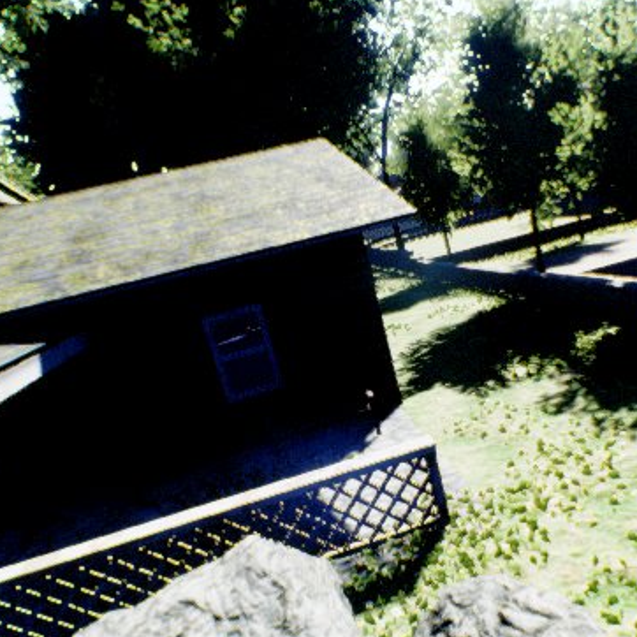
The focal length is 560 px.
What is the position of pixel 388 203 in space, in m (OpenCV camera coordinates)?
(1.19, -1.85, 9.28)

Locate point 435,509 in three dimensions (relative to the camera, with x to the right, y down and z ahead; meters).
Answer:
(1.46, 2.36, 6.65)

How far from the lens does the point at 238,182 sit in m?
12.7

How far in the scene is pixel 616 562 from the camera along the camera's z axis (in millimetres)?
4829

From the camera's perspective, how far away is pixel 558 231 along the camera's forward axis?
29269 mm

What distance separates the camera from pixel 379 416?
10.4m

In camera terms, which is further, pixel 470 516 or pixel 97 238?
pixel 97 238

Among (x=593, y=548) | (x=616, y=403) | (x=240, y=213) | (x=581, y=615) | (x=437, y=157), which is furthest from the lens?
(x=437, y=157)

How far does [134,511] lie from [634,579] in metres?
7.40

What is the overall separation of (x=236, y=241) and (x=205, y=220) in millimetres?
1700

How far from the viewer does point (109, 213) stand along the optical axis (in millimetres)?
12295

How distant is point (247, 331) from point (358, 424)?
50.6 ft

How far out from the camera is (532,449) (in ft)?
24.4

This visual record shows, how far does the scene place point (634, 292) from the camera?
11.7 meters

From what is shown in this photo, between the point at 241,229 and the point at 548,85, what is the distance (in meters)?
11.2

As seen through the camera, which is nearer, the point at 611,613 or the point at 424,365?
the point at 611,613

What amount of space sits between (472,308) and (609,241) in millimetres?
10822

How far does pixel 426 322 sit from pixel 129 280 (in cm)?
1091

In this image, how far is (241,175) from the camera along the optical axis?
1331 centimetres

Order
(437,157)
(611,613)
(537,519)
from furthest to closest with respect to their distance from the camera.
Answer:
(437,157)
(537,519)
(611,613)

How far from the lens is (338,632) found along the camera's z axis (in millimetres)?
3723

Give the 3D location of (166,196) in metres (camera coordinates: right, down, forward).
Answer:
(-3.15, -2.56, 12.79)

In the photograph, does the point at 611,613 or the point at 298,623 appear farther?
the point at 611,613
